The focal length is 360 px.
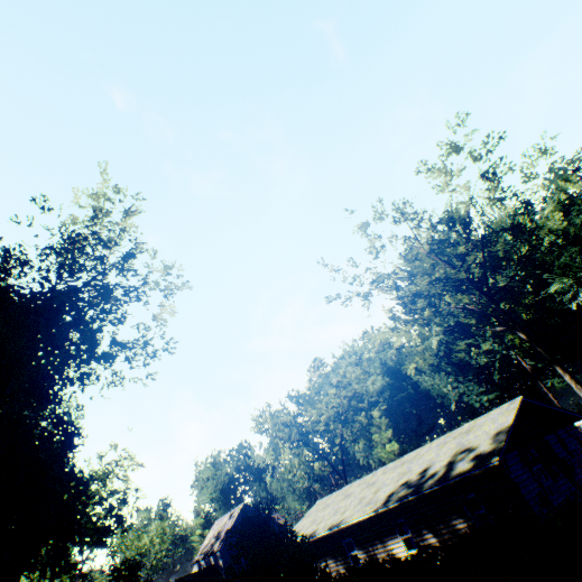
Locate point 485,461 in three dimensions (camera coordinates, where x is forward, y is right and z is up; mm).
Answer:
(16896, 8757, -7784)

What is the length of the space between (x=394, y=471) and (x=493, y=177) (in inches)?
895

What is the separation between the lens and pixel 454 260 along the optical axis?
104 feet

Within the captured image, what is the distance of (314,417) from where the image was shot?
146ft

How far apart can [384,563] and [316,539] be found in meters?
17.2

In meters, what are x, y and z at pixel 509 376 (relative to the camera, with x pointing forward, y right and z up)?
(57.72, 33.45, -13.23)

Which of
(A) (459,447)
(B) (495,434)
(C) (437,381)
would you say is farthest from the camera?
(C) (437,381)

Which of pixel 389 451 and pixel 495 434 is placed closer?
pixel 495 434

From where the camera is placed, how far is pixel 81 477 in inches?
1391

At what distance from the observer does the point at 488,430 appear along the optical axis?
792 inches

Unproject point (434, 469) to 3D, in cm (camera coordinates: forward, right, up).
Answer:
(2036, 787, -991)

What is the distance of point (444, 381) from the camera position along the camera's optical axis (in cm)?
6689

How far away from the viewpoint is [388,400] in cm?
7550

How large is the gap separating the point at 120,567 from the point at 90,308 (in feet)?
83.3

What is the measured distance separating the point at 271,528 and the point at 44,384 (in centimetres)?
1750

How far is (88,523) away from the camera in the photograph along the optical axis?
1733 inches

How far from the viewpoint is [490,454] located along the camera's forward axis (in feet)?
56.2

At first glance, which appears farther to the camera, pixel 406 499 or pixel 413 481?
pixel 413 481

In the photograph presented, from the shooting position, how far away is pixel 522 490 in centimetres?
1671

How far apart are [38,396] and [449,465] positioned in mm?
26004

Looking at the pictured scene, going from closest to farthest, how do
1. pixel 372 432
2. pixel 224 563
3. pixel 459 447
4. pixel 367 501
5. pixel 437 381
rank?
pixel 459 447
pixel 367 501
pixel 224 563
pixel 437 381
pixel 372 432

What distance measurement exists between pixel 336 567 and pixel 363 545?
358 cm

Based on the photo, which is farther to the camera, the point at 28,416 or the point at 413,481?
the point at 28,416
